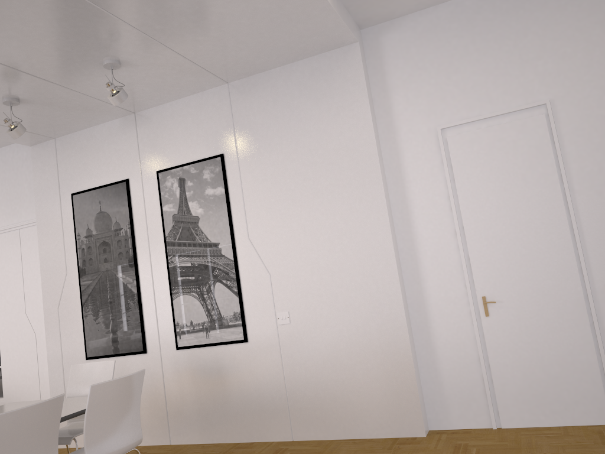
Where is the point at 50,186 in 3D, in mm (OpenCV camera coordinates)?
(-2805, -328, 5832)

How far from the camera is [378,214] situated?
14.4ft

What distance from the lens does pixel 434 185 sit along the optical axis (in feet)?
14.4

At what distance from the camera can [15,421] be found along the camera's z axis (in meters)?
2.51

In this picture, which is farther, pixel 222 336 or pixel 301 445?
pixel 222 336

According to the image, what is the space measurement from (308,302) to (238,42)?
2.26 m

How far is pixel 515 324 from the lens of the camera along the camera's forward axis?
407cm

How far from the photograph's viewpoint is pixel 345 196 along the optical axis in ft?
14.8

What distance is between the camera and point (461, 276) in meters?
4.27

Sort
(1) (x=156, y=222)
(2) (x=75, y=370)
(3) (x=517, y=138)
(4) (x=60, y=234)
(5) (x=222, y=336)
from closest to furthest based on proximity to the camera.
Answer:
(3) (x=517, y=138) < (2) (x=75, y=370) < (5) (x=222, y=336) < (1) (x=156, y=222) < (4) (x=60, y=234)

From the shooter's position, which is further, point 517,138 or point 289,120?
point 289,120

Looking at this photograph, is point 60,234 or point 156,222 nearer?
point 156,222

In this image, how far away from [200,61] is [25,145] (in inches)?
120

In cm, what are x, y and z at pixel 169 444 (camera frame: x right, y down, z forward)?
(-127, 219, 502)

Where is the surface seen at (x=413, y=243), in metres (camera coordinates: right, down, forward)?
(0.94, 0.24, 4.43)

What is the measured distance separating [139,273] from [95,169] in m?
1.26

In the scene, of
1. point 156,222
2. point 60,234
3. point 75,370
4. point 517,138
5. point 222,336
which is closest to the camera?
point 517,138

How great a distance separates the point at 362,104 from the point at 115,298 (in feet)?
10.3

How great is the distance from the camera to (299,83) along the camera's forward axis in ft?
15.6

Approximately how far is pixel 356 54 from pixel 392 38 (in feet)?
1.18

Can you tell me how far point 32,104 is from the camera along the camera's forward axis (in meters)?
4.87

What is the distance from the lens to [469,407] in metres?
4.17

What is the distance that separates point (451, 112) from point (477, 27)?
2.38 ft
